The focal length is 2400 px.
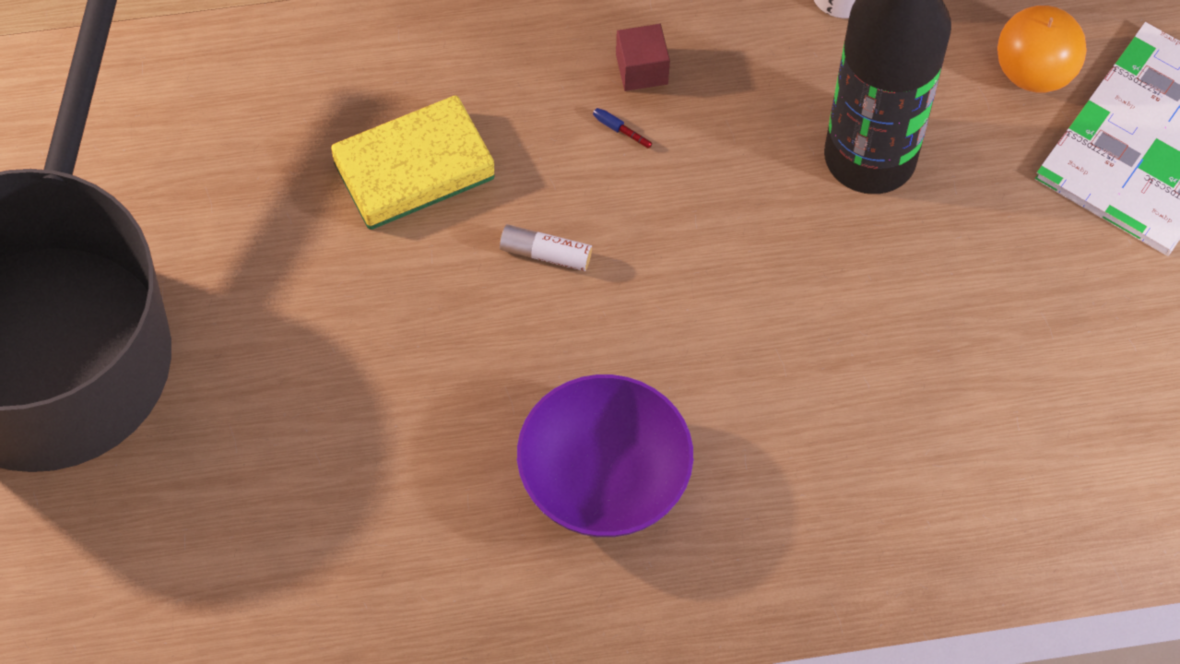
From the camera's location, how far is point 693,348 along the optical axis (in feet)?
6.10

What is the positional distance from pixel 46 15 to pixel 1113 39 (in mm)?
1295

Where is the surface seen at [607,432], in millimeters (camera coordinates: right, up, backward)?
(14, -76, -1821)

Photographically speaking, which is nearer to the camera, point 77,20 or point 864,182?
point 864,182

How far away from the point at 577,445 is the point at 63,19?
1.18 metres

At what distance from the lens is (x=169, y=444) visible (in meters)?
1.82

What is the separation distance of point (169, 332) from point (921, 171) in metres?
0.61

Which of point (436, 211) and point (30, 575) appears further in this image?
point (436, 211)

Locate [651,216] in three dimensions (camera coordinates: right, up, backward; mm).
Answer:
(49, 92, -1913)

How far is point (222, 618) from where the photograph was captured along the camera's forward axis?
1753 millimetres

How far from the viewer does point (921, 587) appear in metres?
1.77

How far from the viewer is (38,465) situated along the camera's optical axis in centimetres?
179.3

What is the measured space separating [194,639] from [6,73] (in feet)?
1.72

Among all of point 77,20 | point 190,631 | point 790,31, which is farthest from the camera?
point 77,20

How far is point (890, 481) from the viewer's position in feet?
5.94

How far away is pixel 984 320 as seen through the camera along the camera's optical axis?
1874 millimetres

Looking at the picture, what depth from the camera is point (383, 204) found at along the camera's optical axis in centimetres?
188.4

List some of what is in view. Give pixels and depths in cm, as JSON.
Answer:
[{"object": "cube", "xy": [643, 57], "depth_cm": 193.8}, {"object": "bowl", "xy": [605, 456], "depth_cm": 181.2}]
